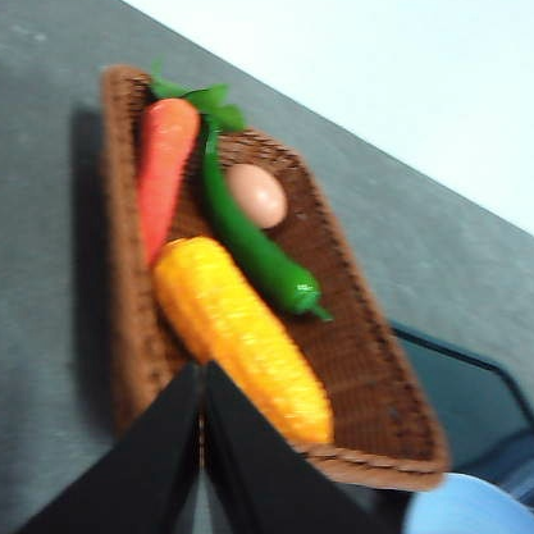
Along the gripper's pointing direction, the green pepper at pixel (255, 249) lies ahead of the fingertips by 27.8 centimetres.
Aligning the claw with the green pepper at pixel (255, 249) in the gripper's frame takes 3.7 centimetres right and 8.1 centimetres down.
